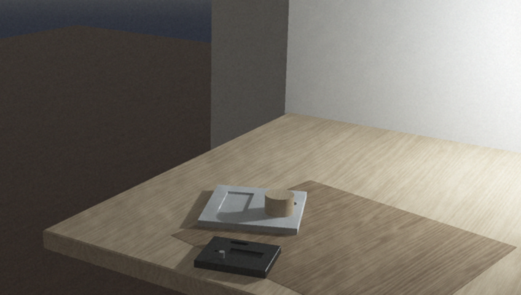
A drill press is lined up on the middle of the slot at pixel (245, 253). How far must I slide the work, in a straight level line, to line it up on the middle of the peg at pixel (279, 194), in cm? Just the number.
14.7

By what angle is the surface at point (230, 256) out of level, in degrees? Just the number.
7

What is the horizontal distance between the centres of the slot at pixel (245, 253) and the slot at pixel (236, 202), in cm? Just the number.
17.3

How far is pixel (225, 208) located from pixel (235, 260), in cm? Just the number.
17.9

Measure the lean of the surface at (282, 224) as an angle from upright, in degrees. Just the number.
90

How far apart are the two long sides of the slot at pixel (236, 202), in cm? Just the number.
4.2

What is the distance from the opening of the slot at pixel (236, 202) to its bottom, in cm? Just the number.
0.3

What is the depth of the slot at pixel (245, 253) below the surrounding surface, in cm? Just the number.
0.3

